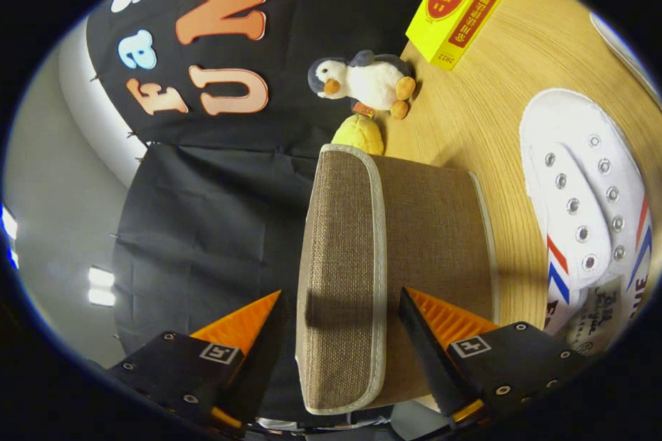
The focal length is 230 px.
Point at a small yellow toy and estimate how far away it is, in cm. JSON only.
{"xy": [359, 134], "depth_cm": 49.4}
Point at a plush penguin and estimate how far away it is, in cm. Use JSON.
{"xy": [368, 82], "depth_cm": 38.7}
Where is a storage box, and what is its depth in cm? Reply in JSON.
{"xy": [439, 238], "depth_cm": 18.3}
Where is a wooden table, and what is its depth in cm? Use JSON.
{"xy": [503, 96], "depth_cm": 18.3}
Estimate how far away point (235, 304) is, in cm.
89.6
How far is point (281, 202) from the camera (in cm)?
106.9
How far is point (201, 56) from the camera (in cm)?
52.0
